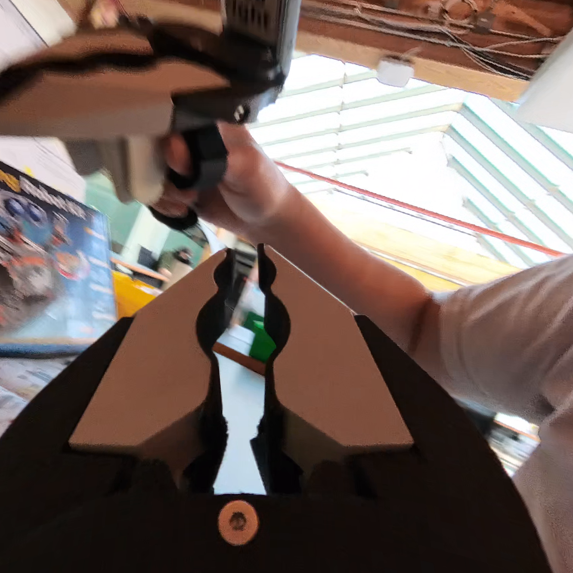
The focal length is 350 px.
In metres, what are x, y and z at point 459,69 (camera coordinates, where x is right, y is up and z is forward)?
(1.146, 1.473, 2.491)

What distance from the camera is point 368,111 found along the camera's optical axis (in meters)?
5.095

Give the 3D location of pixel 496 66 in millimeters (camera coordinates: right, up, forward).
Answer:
(1340, 1437, 2424)

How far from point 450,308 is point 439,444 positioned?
30.6cm

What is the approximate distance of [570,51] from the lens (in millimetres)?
1823

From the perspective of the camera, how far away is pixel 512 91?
8.311ft

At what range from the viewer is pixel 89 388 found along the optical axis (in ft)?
0.232

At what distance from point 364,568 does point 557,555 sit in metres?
0.236

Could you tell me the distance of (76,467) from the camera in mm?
57

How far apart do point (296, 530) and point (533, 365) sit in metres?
0.306

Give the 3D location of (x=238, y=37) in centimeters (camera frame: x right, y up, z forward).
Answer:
(-3.1, 14.8, 20.3)

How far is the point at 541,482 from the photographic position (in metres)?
0.247

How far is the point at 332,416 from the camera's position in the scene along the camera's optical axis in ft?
0.232

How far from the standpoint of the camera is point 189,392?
0.072 meters

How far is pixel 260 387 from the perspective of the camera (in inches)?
32.68
